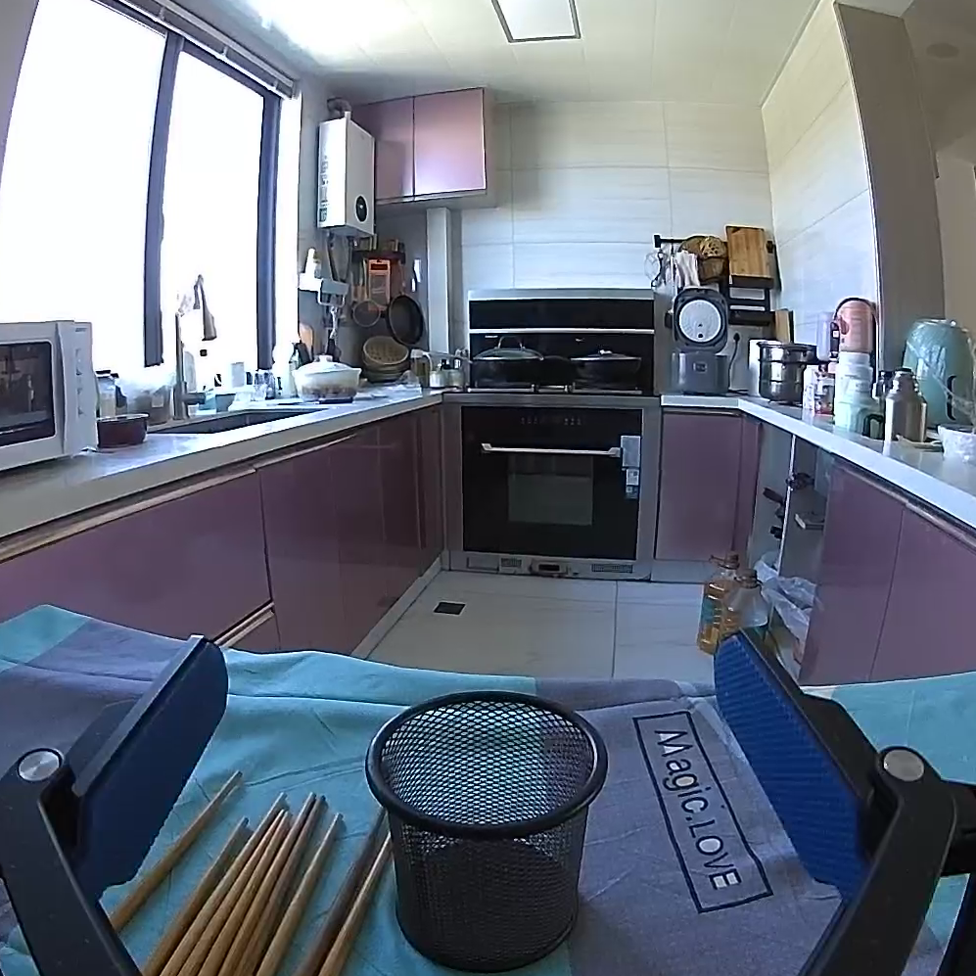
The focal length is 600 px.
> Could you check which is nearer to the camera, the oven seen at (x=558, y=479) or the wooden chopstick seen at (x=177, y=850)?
wooden chopstick
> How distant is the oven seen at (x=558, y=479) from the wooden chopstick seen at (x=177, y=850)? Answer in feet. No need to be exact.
8
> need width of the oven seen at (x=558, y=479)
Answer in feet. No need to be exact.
3
